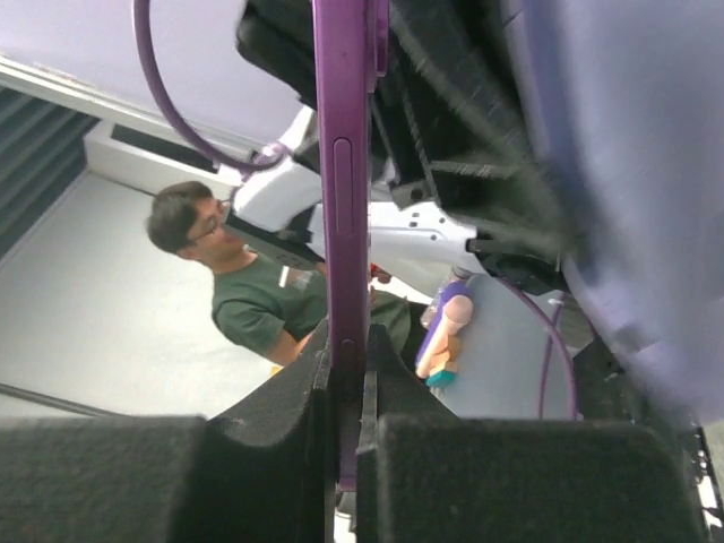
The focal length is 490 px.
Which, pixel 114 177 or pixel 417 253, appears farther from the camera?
pixel 114 177

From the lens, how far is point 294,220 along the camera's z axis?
51.6 cm

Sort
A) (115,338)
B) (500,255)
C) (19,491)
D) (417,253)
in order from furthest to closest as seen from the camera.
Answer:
(115,338) → (417,253) → (500,255) → (19,491)

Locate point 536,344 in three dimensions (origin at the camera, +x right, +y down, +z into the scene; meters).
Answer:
(0.213, 0.089, 0.592)

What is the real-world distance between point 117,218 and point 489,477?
3.62 metres

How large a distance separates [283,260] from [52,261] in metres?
3.02

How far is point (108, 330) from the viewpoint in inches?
112.06

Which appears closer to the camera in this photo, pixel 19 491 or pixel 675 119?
pixel 19 491

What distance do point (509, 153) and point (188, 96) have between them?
28.57 inches

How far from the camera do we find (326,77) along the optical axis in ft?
0.27

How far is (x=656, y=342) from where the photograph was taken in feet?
0.41

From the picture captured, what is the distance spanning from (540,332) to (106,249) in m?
3.12

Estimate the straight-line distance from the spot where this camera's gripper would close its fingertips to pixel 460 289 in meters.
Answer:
0.75

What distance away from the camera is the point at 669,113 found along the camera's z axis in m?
0.10

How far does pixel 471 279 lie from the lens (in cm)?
90.4

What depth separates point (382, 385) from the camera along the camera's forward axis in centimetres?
9.3

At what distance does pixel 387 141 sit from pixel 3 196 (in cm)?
338.9

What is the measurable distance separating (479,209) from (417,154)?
0.04m

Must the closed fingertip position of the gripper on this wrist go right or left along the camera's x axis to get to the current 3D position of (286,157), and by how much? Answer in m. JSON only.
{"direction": "left", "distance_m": 0.058}

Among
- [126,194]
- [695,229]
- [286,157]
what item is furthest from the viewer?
[126,194]

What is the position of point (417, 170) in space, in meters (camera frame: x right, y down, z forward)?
(0.024, -0.044, 0.213)

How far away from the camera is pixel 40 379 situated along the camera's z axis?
265.7 cm

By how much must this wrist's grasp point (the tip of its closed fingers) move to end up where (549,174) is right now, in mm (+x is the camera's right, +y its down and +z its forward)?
(57, -47, -6)

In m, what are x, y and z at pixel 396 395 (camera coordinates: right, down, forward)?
(0.006, 0.022, 0.088)

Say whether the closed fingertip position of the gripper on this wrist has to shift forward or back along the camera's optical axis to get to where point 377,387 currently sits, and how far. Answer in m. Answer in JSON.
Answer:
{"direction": "back", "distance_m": 0.058}

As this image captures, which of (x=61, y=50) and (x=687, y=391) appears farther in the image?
(x=61, y=50)

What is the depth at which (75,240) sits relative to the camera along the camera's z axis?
3.11m
